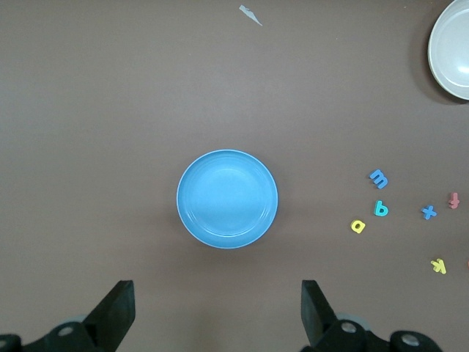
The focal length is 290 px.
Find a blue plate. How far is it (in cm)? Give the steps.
Position in the image: (227, 197)
Edge pixels: (176, 199), (277, 199)
Apparent size = 277 - 176 = 101 px
Actual size ≈ 19.7 cm
Depth = focal length · actual size / apparent size = 290 · 19.7 / 101 = 56.6 cm
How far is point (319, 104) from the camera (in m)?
0.559
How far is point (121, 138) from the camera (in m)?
0.566
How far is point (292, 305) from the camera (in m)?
0.611
